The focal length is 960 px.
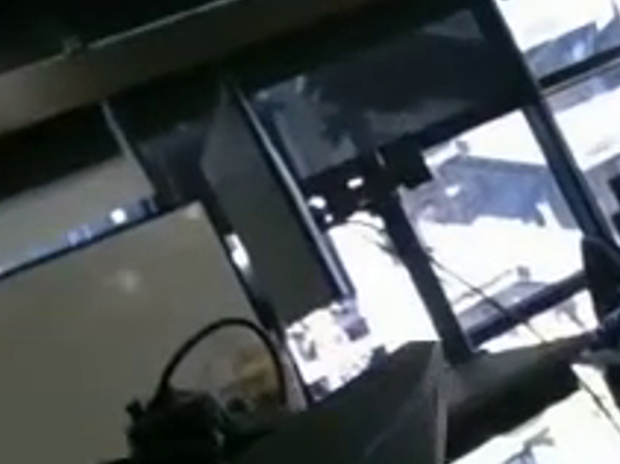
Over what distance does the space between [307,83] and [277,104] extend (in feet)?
0.450

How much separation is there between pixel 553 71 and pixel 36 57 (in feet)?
6.324

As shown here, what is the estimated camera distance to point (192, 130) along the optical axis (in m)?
3.653

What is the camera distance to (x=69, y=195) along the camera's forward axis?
358.6cm

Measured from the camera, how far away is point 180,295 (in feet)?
10.891

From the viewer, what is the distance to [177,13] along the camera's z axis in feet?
11.871

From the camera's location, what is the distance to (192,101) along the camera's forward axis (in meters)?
3.670

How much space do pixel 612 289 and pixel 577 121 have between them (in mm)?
741

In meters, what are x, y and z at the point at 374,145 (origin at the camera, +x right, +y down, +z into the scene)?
(0.262, -0.337, 3.770)

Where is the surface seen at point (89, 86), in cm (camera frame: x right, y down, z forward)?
(-71.2, -49.8, 354.0)

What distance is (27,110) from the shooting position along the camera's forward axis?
3513mm

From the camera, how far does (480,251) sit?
371.5 centimetres

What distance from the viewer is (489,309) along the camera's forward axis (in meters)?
3.687

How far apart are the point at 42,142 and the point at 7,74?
0.820 ft

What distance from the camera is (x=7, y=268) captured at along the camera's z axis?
351.7 centimetres

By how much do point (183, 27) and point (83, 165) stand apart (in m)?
0.592

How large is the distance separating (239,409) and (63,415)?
260.8 centimetres

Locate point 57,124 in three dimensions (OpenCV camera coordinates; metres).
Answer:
(-0.831, -0.373, 3.624)
